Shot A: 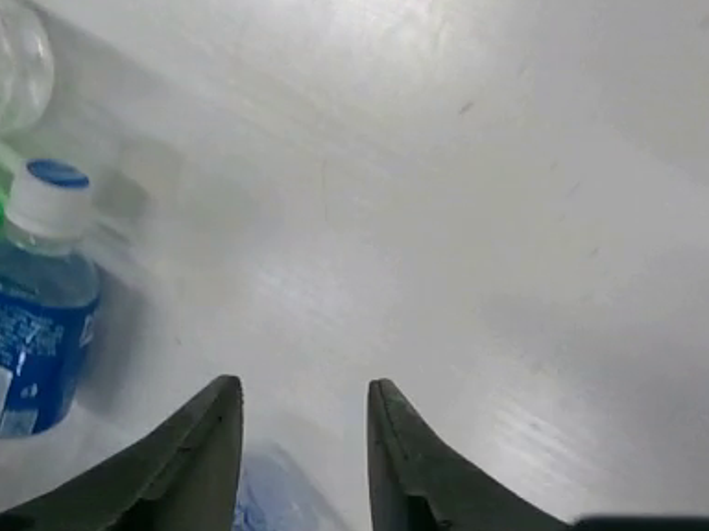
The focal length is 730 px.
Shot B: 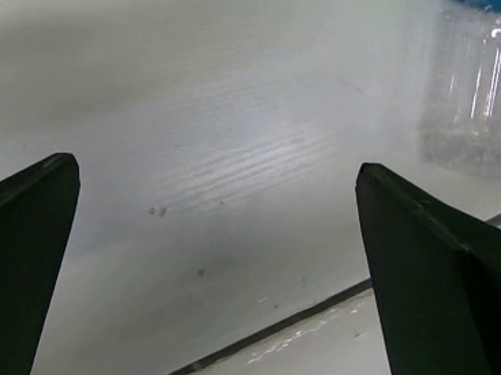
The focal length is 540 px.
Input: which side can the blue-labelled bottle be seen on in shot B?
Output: right
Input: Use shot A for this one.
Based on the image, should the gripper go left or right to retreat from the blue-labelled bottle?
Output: right
